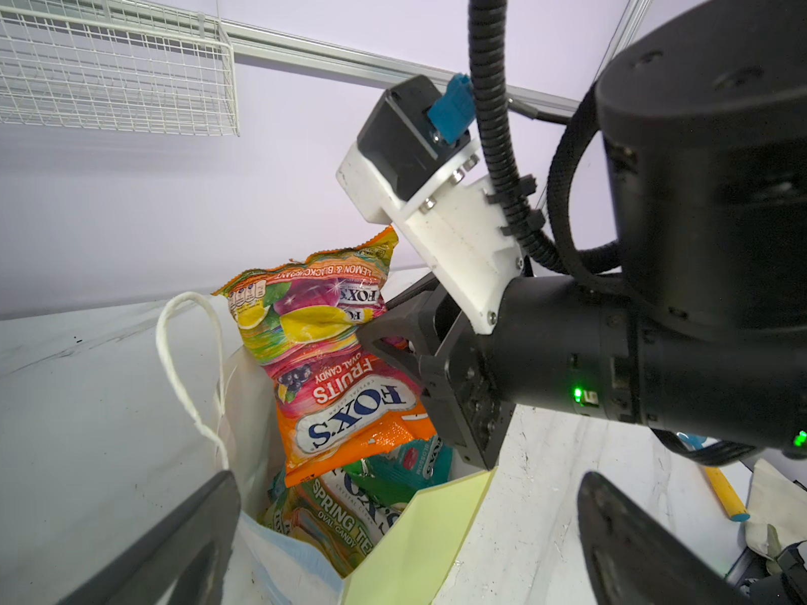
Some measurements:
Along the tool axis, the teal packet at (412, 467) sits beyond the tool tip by 0.145 m.
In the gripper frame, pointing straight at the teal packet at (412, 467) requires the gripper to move down.
